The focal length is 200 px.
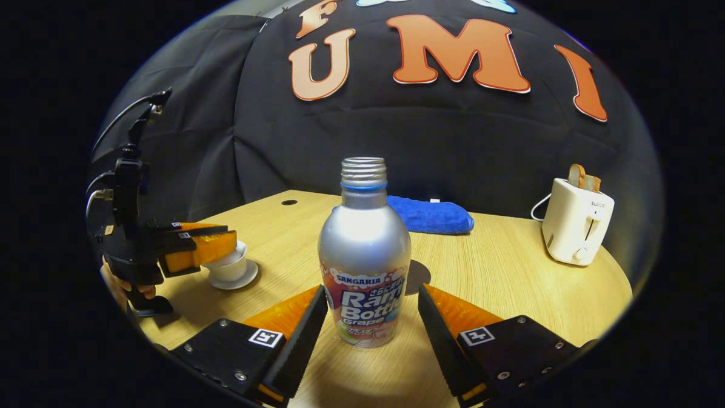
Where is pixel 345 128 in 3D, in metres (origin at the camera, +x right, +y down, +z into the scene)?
(-0.050, -0.239, 0.507)

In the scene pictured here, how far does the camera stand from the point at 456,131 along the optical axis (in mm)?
376

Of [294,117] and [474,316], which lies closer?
[474,316]

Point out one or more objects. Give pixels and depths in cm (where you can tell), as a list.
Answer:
- wooden table [514, 271]: 21.5 cm
- uncapped water bottle [364, 254]

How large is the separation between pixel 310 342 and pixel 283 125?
0.707 meters

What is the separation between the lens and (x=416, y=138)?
1.411ft

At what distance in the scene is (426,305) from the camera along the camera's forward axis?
11.4 cm

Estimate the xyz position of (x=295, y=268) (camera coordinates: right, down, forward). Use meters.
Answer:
(-0.102, 0.109, 0.266)

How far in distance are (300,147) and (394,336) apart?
0.636 metres

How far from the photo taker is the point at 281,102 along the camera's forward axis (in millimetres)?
564

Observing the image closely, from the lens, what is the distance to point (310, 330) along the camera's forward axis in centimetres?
9.3

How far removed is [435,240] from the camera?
34.4 centimetres

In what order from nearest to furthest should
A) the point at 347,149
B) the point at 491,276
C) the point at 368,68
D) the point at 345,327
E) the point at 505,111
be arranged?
1. the point at 345,327
2. the point at 491,276
3. the point at 505,111
4. the point at 368,68
5. the point at 347,149

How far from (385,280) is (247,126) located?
2.940 feet

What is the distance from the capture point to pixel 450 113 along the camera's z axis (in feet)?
1.180

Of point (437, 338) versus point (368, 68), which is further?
point (368, 68)

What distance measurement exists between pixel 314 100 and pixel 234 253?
1.727 ft

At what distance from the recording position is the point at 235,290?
0.659 ft
